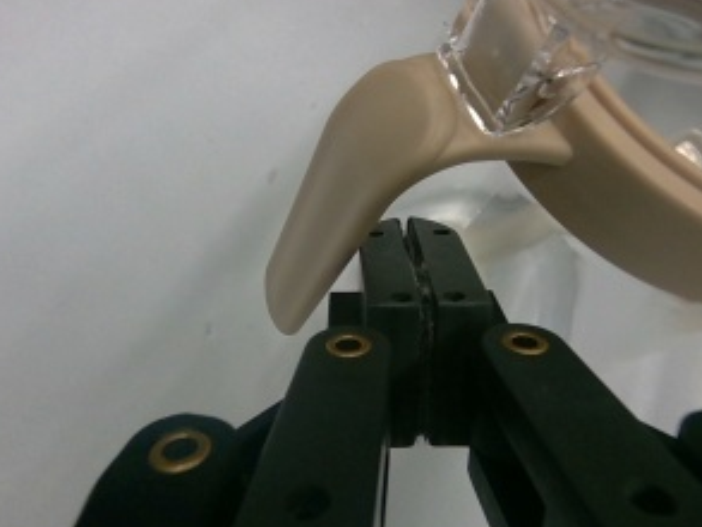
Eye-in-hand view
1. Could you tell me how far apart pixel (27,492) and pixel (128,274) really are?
Roughly 5.5 cm.
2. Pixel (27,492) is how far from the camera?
I'd estimate 11.0 cm.
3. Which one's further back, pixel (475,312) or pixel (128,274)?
I'd go with pixel (128,274).
